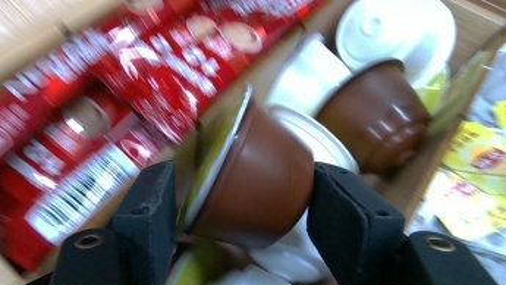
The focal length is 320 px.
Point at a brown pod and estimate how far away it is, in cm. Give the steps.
Location: (376, 115)
Edge pixels: (346, 148), (412, 90)
Apparent size = sqrt((412 - 346)^2 + (148 - 90)^2) = 88 px
True size ≈ 3.5 cm
Distance from the camera = focal length * true size / apparent size = 320 * 3.5 / 88 = 12.7 cm
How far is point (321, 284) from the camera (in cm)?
12.0
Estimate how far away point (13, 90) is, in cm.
10.8
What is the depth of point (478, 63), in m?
0.138
